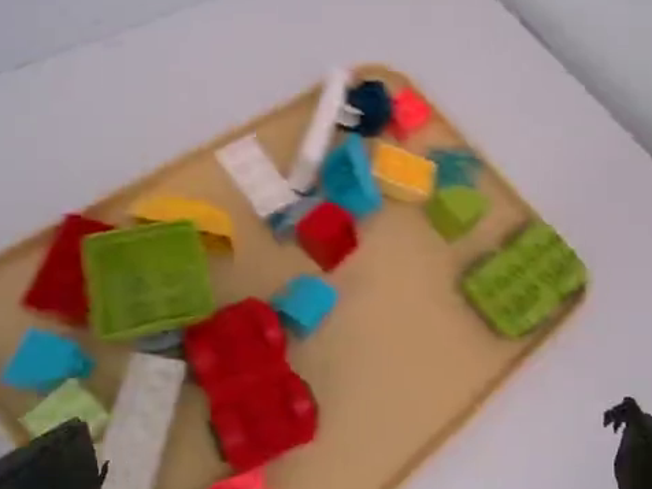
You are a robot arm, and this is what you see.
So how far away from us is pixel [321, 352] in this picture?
35.8 cm

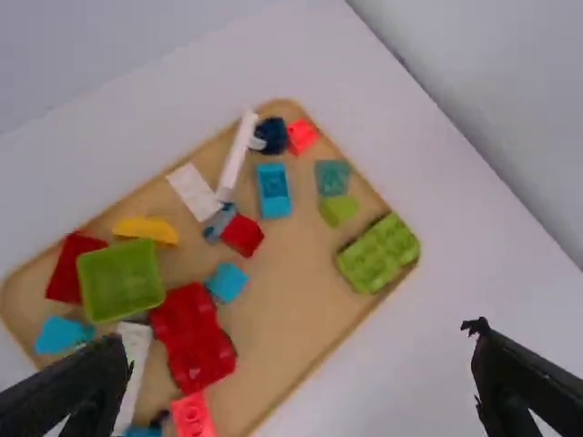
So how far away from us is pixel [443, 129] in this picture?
49.1 cm

